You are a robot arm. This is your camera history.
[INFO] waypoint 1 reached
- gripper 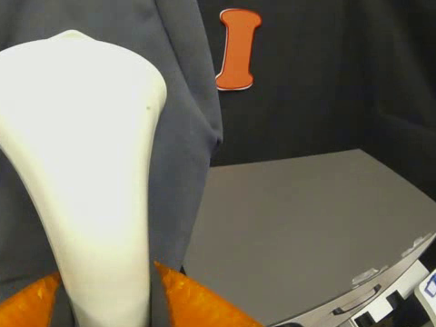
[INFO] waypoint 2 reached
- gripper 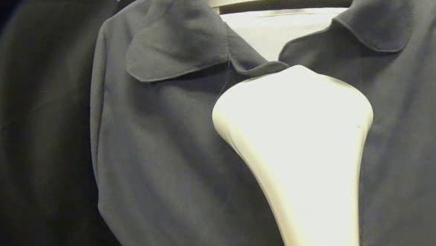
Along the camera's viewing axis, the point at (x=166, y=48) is 19.9 cm out.
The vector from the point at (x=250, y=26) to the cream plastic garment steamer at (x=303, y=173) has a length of 14.9 cm.
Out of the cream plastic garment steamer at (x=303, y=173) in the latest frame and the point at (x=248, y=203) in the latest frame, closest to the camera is the cream plastic garment steamer at (x=303, y=173) in the latest frame.
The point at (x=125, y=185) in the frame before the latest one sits 11.2 cm from the camera.
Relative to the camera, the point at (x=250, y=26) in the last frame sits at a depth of 19.3 cm.
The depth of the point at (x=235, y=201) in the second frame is 20.0 cm.
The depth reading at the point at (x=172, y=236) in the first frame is 24.5 cm.
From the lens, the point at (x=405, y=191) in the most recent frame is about 17.9 cm away.
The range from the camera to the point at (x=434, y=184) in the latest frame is 17.0 cm.
